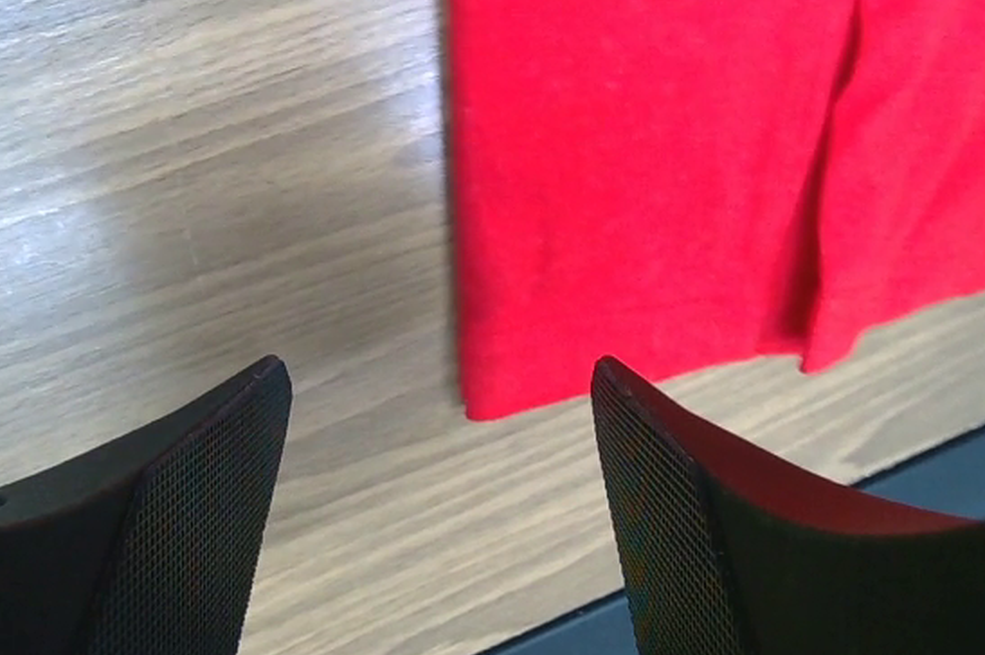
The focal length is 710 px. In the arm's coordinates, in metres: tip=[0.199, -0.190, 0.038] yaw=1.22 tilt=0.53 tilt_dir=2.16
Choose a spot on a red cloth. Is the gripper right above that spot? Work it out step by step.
Red cloth: at (742, 67)
Spot straight below the gripper: (403, 314)
Error right in the image: about 0.084 m
Error up in the image: about 0.054 m
Image right, in the arm's axes = (cos(yaw), sin(yaw)) = (cos(1.22), sin(1.22)) = (0.344, 0.939)
Image up, in the arm's axes = (-sin(yaw), cos(yaw)) = (-0.939, 0.344)
Move = error right * image right + error up * image up = 0.084 * (0.344, 0.939) + 0.054 * (-0.939, 0.344) = (-0.022, 0.097) m
Goal = tip + move = (0.199, -0.190) + (-0.022, 0.097) = (0.177, -0.093) m
Length of the move = sqrt((-0.022)^2 + 0.097^2) = 0.099 m
Lined up (within 0.02 m)? 0.099 >= 0.02, so no
